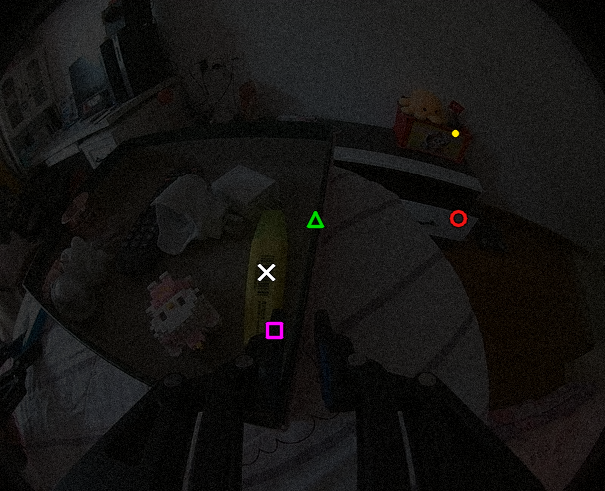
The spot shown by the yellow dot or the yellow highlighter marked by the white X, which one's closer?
yellow highlighter marked by the white X
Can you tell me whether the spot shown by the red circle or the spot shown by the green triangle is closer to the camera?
spot shown by the green triangle
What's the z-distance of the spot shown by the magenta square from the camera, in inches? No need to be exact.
4
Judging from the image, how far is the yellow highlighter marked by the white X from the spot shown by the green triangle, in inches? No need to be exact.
2
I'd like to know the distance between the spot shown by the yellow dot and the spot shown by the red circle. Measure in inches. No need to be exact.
15
